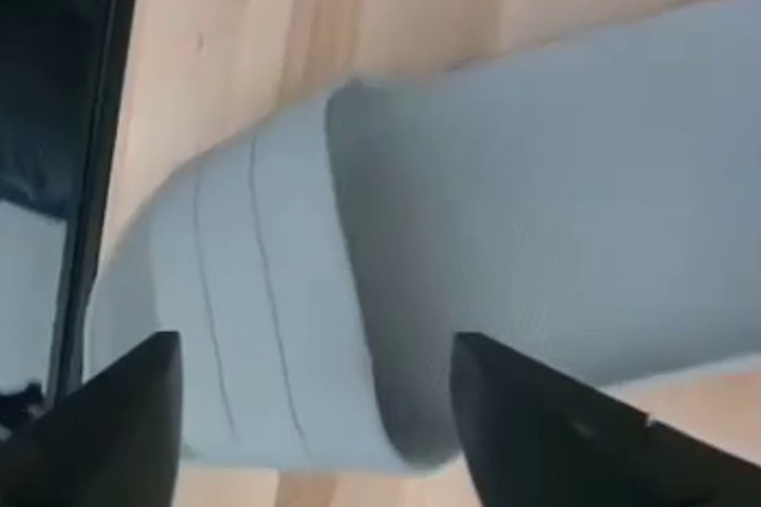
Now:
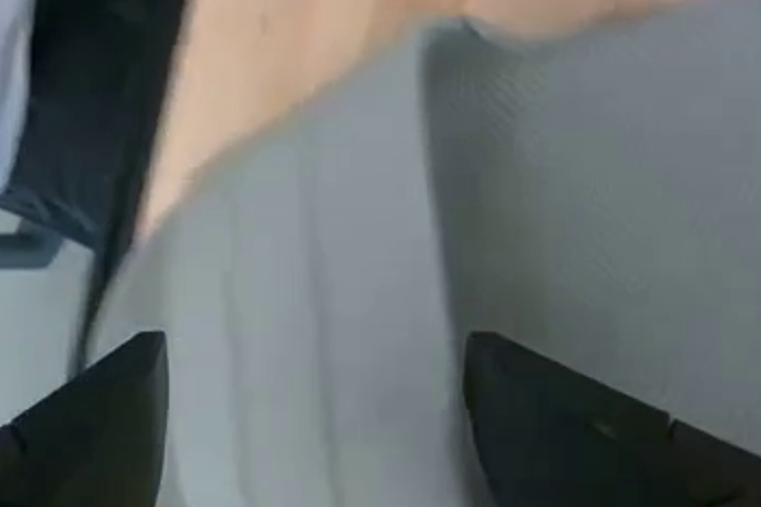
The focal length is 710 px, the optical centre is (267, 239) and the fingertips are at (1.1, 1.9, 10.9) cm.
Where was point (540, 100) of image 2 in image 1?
[417, 131]
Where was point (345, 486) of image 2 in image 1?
[297, 413]
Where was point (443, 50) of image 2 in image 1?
[342, 109]
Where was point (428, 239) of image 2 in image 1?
[340, 245]
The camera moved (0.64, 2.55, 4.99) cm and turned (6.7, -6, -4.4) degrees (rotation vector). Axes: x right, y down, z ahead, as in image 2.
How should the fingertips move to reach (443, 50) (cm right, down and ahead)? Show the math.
In image 1: (342, 109)
Lens distortion: small
Corrected for the turn = (342, 109) rotated by (-6.7, 6, 4.4) degrees = (423, 201)
Parallax in y = 201 - 50 = 151 px
Pixels from centre = 201 - 239 = -38 px
Depth = (focal length × move down - pixels from centre × move ahead) / parallax = (710 × 2.55 - (-38) × 4.99) / 151 = (1810.5 - (-189.62)) / 151 = 2000.12 / 151 = 13.2 cm
Right of the camera = (x - centre x) × depth / focal length = (443 - 267) × 13.2 / 710 = 3.3 cm
Down from the camera = (y - centre y) × depth / focal length = (50 - 239) × 13.2 / 710 = -3.5 cm
Offset = (right, down, depth) - fingertips = (3.3, -3.5, 13.2) - (1.1, 1.9, 10.9) = (2.2, -5.4, 2.3) cm
Between the fingers? no
